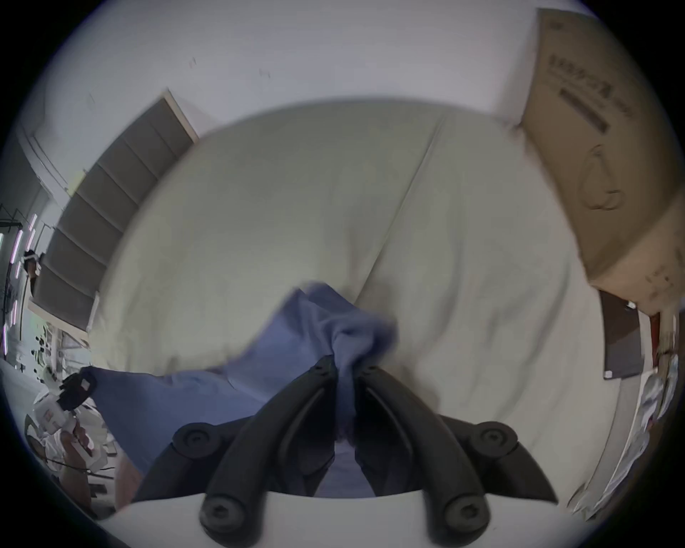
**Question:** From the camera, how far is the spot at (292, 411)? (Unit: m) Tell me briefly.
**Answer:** Somewhere near 0.061 metres.

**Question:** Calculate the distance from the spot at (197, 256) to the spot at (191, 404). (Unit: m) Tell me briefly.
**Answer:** My estimate is 0.264 metres.

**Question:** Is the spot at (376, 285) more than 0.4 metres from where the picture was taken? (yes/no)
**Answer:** No.

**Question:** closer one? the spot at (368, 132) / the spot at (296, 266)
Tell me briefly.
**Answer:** The spot at (296, 266) is closer.

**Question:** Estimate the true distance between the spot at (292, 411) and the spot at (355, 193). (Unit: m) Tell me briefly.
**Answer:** Roughly 0.310 metres in a straight line.

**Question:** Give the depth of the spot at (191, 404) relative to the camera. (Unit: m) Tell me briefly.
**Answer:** Close to 0.197 metres.

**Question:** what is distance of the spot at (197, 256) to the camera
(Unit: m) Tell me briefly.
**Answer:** About 0.326 metres from the camera.

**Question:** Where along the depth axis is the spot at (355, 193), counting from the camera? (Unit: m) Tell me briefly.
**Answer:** Somewhere near 0.311 metres.

